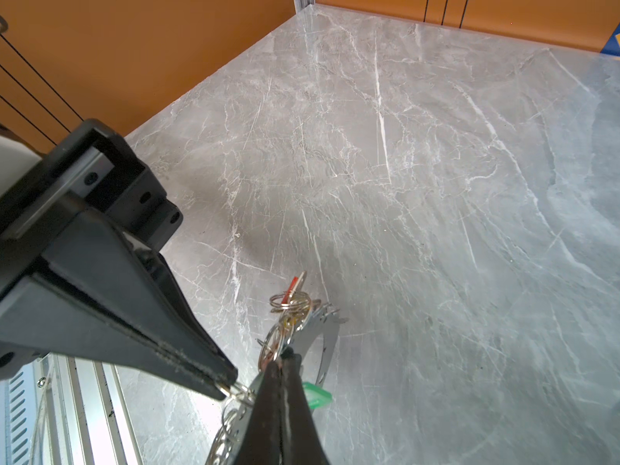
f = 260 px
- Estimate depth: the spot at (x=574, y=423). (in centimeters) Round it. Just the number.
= 21
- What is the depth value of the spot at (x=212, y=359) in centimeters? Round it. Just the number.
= 10
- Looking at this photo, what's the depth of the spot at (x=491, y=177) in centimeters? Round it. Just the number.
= 32
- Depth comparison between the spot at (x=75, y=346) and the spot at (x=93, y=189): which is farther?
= spot at (x=93, y=189)
